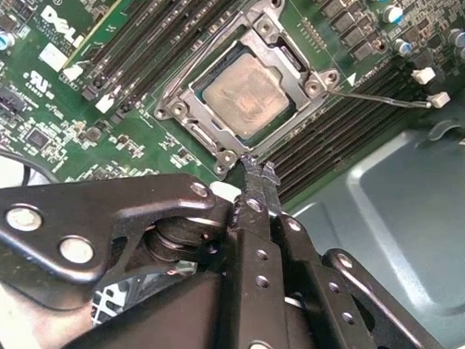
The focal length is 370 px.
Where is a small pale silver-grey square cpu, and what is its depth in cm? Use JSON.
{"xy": [245, 96], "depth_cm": 22.2}
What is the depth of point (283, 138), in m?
0.25
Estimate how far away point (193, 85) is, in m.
0.22
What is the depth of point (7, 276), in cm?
6.5
